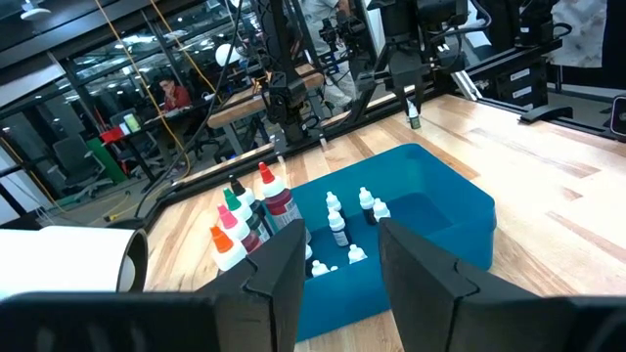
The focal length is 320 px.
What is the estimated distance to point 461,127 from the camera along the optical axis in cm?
55.5

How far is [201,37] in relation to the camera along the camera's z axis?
335.0 centimetres

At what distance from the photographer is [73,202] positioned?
347.7 cm

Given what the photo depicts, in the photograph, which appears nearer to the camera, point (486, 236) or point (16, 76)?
point (486, 236)

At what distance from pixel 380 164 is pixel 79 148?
4050mm

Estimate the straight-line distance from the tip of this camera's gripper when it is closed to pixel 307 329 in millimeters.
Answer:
207

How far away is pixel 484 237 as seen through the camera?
259 mm

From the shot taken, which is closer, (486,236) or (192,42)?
(486,236)

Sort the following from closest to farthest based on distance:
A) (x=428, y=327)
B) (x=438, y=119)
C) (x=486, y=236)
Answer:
(x=428, y=327), (x=486, y=236), (x=438, y=119)

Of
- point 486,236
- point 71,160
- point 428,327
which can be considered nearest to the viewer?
point 428,327

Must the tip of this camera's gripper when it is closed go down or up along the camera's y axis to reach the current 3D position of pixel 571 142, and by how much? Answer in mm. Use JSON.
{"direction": "up", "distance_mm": 66}

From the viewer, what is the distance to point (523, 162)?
398mm

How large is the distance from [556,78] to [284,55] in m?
2.096

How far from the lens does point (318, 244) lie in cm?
40.9

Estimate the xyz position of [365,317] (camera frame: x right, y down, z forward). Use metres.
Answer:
(0.045, 0.125, 0.286)

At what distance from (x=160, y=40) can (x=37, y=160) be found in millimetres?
1835

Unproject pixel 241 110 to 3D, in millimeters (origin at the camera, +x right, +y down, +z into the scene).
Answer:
(-288, -263, 1223)

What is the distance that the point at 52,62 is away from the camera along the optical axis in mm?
3155

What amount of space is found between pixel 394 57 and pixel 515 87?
361mm

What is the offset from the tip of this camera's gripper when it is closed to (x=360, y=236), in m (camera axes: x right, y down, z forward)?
(0.046, 0.052, 0.284)

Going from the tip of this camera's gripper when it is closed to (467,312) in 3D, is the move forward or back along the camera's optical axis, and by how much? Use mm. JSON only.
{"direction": "back", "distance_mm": 55}

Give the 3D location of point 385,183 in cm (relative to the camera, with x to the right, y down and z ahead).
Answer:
(9.5, 0.6, 42.8)

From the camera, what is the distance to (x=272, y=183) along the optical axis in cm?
38.4

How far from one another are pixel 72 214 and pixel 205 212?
361.5cm

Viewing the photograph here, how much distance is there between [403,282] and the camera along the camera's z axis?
8.2cm

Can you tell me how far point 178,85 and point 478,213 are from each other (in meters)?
3.694
